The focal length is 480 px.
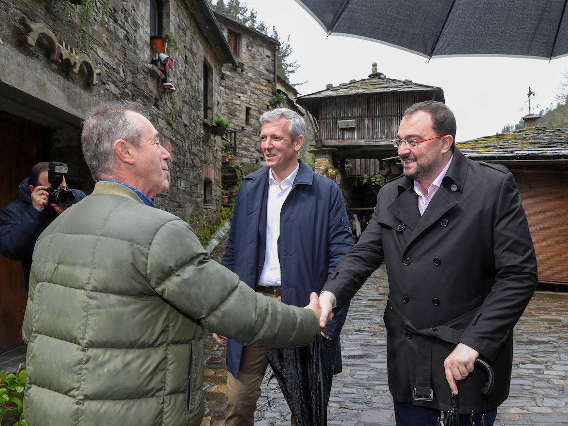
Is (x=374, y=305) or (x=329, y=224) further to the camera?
(x=374, y=305)

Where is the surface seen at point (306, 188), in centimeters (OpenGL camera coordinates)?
(13, 15, -286)

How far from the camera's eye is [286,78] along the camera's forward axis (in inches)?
1445

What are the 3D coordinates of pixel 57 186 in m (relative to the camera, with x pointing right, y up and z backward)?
(-1.46, 0.17, -3.04)

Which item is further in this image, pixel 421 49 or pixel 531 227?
pixel 531 227

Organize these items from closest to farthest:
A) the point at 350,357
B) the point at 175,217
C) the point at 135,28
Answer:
the point at 175,217 < the point at 350,357 < the point at 135,28

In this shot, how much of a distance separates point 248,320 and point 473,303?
102 cm

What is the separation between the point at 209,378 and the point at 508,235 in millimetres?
3259

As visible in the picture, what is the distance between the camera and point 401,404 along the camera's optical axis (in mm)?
2218

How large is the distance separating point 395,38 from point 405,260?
1.56m

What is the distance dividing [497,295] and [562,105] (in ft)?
88.0

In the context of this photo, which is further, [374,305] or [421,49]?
[374,305]

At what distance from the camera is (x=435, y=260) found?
6.87ft

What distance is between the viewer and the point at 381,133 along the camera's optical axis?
67.3ft

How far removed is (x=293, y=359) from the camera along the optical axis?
96.5 inches

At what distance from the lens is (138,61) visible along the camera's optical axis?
682 centimetres

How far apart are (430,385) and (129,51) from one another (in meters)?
5.94

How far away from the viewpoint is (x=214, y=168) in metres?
13.2

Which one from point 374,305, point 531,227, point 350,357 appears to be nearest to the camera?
point 350,357

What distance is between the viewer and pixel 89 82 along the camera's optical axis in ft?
17.0

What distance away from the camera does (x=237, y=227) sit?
2924 mm

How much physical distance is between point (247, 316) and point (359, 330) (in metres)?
5.04

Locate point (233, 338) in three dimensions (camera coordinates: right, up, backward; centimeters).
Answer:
(-17, -43, -164)
